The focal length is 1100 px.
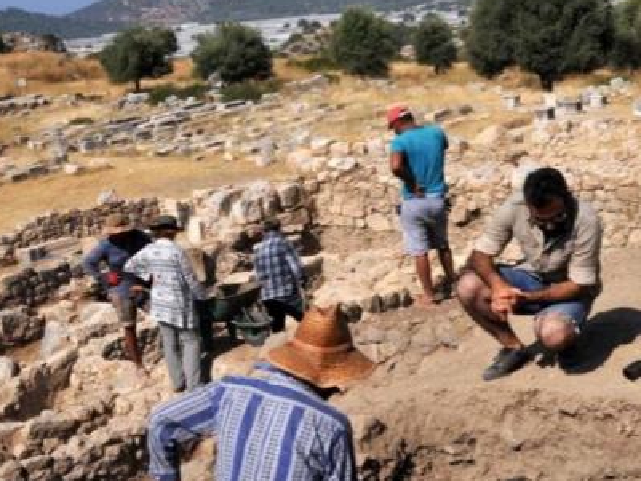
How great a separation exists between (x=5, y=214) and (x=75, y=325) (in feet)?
30.5

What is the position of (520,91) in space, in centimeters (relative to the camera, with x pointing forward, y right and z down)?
(3109, 565, -420)

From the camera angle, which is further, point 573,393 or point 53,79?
point 53,79

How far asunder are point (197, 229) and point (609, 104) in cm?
1113

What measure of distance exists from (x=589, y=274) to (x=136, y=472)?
146 inches

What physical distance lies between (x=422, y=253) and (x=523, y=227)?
8.60ft

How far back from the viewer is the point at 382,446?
7117 mm

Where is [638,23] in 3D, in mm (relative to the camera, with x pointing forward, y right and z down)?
(39299, 11410, -7802)

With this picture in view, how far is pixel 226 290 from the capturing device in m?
12.0

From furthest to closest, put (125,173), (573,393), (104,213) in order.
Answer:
1. (125,173)
2. (104,213)
3. (573,393)

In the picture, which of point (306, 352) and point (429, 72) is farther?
point (429, 72)

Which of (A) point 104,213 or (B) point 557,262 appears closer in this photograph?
(B) point 557,262

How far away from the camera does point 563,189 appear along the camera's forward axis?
6620 mm

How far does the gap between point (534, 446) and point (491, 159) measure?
31.4 feet

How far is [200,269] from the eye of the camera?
1345 cm

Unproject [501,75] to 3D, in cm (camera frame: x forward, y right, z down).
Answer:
(3748, 615, -559)

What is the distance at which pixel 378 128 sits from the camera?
978 inches

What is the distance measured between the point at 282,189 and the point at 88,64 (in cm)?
4063

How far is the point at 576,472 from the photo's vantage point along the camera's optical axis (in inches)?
262

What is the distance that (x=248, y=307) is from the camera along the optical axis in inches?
427

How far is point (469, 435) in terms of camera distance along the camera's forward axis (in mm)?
7136

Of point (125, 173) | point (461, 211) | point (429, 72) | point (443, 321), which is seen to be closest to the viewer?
point (443, 321)

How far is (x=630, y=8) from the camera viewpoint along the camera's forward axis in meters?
41.3
